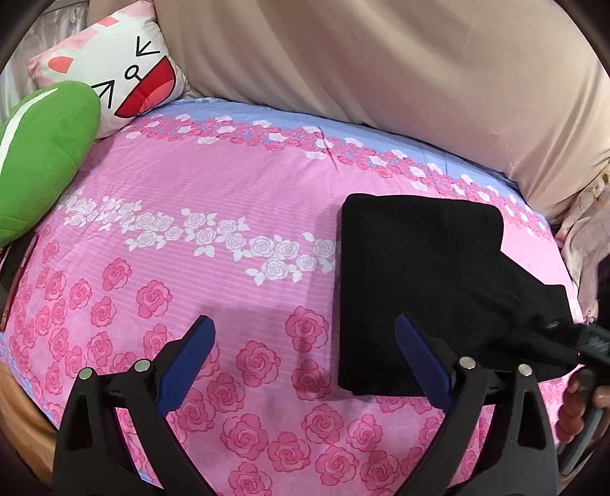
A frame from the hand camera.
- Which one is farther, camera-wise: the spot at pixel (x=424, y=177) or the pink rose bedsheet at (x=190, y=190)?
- The spot at pixel (x=424, y=177)
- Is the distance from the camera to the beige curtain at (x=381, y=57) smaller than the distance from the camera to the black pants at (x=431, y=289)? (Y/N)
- N
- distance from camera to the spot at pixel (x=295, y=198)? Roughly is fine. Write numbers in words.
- Thirty centimetres
